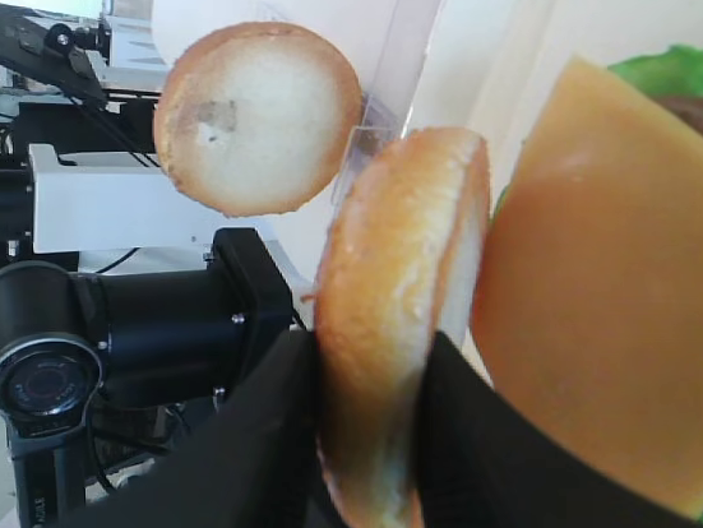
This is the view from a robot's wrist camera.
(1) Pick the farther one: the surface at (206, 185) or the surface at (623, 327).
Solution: surface at (206, 185)
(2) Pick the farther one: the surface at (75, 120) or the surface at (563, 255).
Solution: surface at (75, 120)
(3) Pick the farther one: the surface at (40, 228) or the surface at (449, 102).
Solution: surface at (40, 228)
